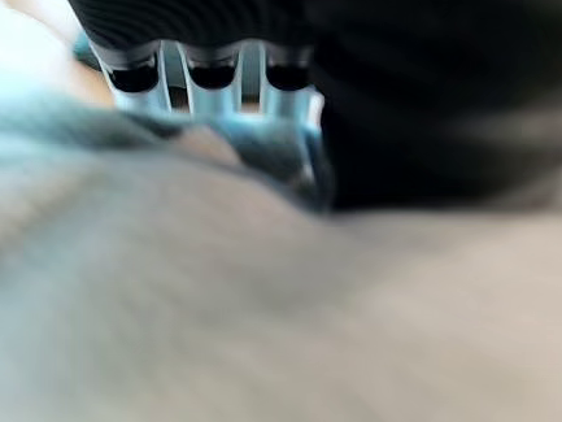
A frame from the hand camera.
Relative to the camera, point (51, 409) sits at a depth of 60 millimeters.
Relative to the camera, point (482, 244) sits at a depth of 75 millimeters.
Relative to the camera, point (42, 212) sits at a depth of 79 millimeters.
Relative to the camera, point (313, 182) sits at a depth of 93 millimeters.
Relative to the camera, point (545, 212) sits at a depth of 80 millimeters.
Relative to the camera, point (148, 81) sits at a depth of 129 millimeters.
